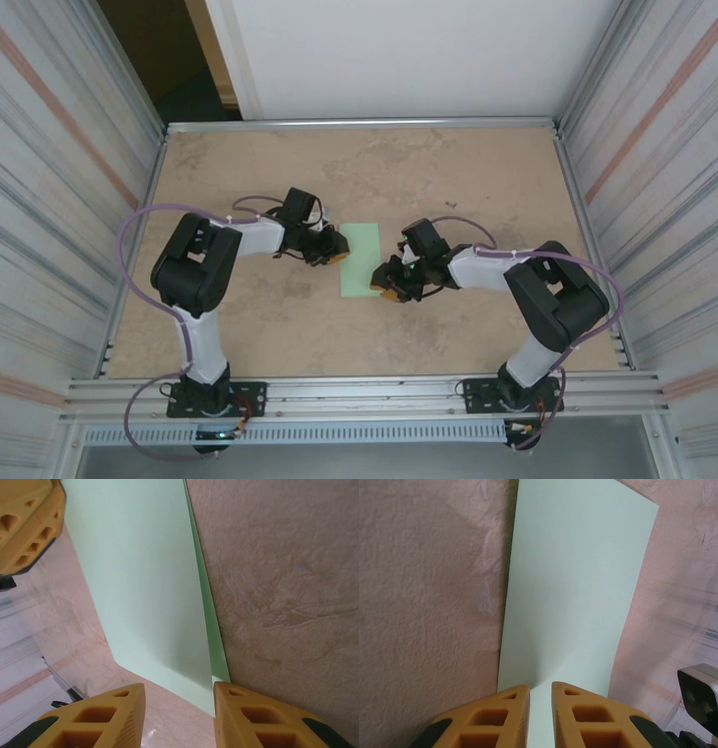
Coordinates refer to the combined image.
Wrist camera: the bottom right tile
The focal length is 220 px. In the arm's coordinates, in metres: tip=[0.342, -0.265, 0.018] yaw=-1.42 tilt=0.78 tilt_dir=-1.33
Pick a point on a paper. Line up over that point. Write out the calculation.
Paper: pixel (572, 591)
Spot straight below the gripper: (534, 688)
Offset right in the image: about 0.019 m
Offset up in the image: about 0.042 m
Image right, in the arm's axes = (cos(yaw), sin(yaw)) = (cos(-1.42), sin(-1.42)) = (0.150, -0.989)
Image up, in the arm's axes = (-sin(yaw), cos(yaw)) = (0.989, 0.150)
Move = offset right * image right + offset up * image up = 0.019 * (0.150, -0.989) + 0.042 * (0.989, 0.150) = (0.044, -0.012) m
New position = tip + move = (0.342, -0.265) + (0.044, -0.012) = (0.386, -0.277) m
Distance to move = sqrt(0.044^2 + (-0.012)^2) = 0.046 m
Lined up before moving (within 0.02 m)? 0.046 >= 0.02, so no
